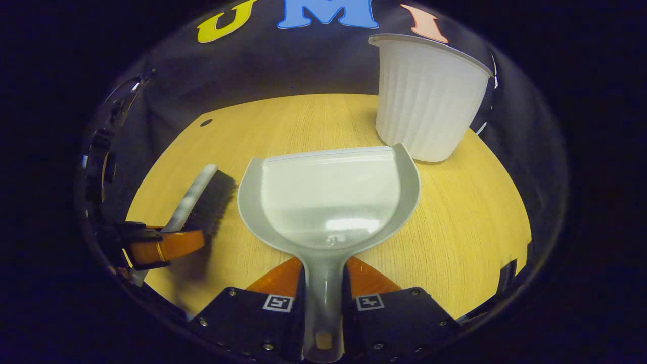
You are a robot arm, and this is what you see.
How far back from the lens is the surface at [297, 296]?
Estimated at 7.5cm.
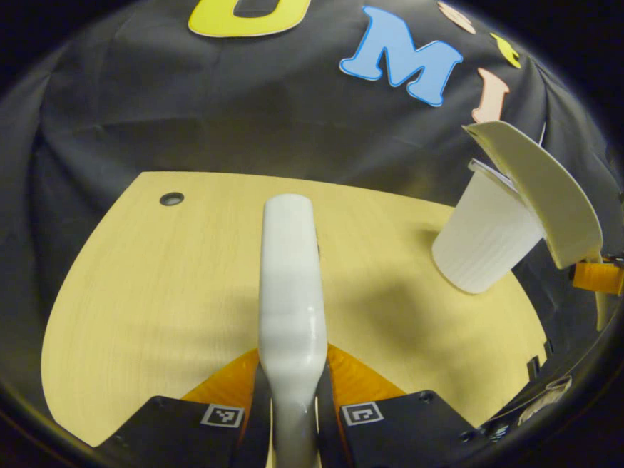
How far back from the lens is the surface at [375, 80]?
Estimated at 49.0cm.
